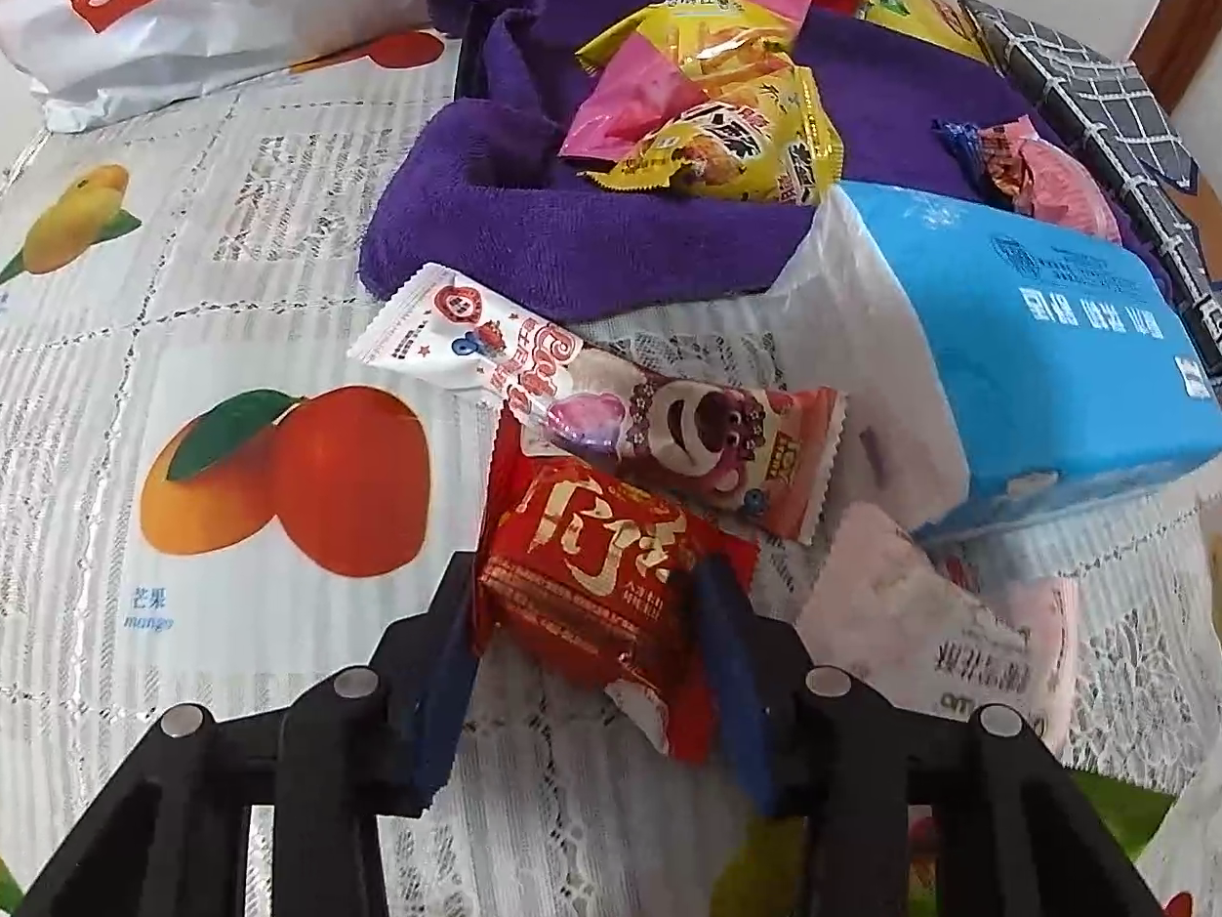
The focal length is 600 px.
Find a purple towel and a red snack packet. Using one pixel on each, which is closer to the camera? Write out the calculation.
Purple towel: pixel (482, 198), depth ~ 14.0 cm
Red snack packet: pixel (580, 551), depth ~ 10.9 cm
Depths: 10.9 < 14.0
Closer to the camera: red snack packet
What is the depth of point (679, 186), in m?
0.140
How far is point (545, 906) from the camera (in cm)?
9.3
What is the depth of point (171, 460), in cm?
13.3
